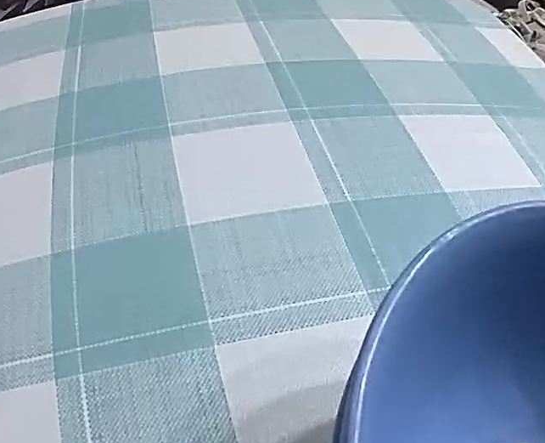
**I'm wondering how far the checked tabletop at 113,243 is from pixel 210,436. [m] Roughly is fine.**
My estimate is 0.11 m.

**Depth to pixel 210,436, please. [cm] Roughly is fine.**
It's roughly 19 cm from the lens.

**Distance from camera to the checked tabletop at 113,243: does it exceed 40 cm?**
no

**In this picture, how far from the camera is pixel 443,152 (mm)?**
325 mm, roughly.

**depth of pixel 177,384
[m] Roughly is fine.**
0.21 m, roughly.

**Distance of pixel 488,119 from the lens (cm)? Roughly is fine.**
About 36 cm from the camera.

